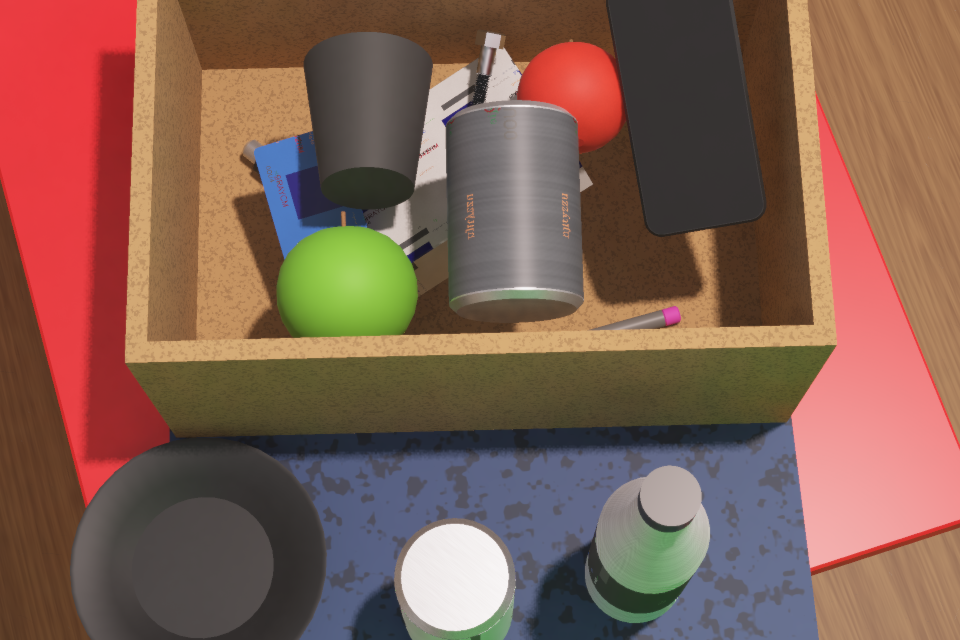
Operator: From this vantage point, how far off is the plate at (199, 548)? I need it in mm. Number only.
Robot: 1110
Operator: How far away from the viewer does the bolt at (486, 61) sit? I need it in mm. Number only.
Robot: 1104
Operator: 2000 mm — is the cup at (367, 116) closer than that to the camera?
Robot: Yes
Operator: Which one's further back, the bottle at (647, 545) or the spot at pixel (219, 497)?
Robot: spot at pixel (219, 497)
